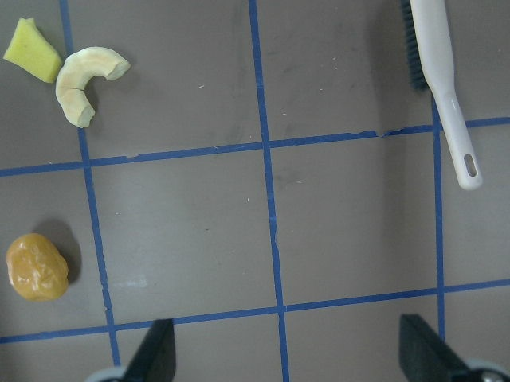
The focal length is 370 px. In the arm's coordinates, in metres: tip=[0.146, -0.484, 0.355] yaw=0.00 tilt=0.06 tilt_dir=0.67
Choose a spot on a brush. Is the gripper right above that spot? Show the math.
Brush: pixel (427, 33)
Spot straight below the gripper: (255, 216)
Error right in the image ≈ 0.208 m
Error up in the image ≈ 0.224 m
Image right, in the arm's axes = (cos(yaw), sin(yaw)) = (cos(0.00), sin(0.00)) = (1.000, 0.000)
Image up, in the arm's axes = (-sin(yaw), cos(yaw)) = (0.000, 1.000)
Move = error right × image right + error up × image up = 0.208 × (1.000, 0.000) + 0.224 × (0.000, 1.000) = (0.208, 0.224) m
Target = tip + move = (0.146, -0.484) + (0.208, 0.224) = (0.354, -0.260) m
Length of the move = √(0.208² + 0.224²) = 0.306 m
Lined up (within 0.02 m)? 0.306 ≥ 0.02, so no
